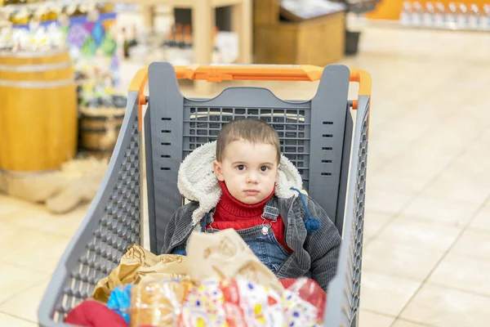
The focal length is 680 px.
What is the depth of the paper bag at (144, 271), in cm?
168.8
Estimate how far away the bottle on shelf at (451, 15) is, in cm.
1016.4
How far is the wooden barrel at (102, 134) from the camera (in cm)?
383.6
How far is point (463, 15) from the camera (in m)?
10.055
